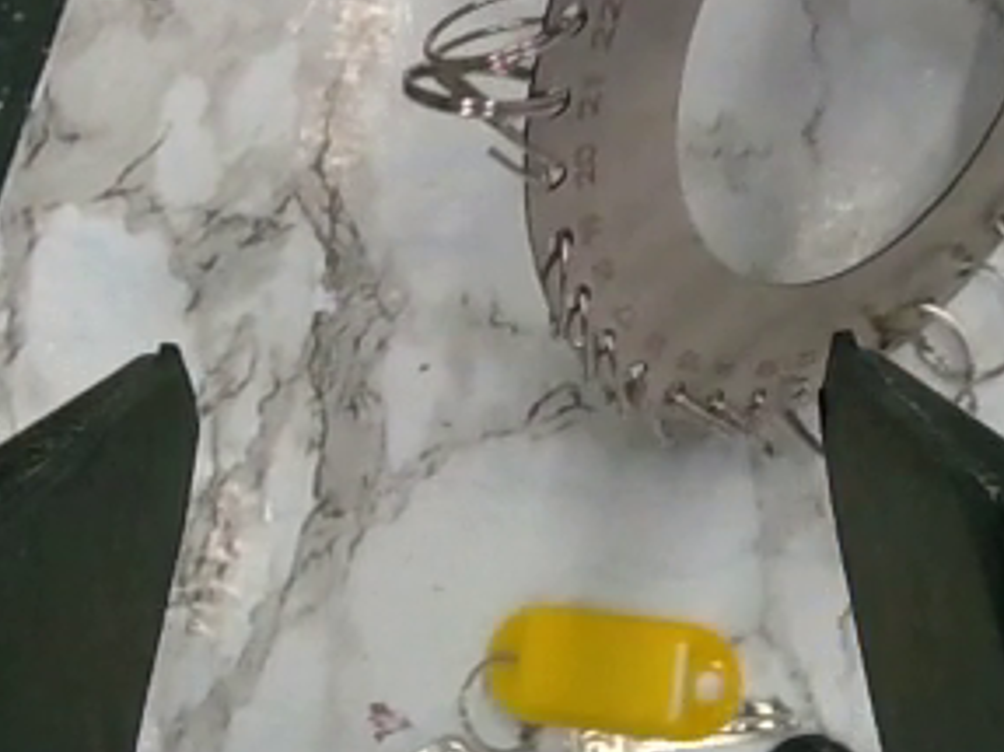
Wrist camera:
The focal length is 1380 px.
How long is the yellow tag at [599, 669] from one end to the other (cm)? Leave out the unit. 4.7
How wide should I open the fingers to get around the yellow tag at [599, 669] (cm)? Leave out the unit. 2.1
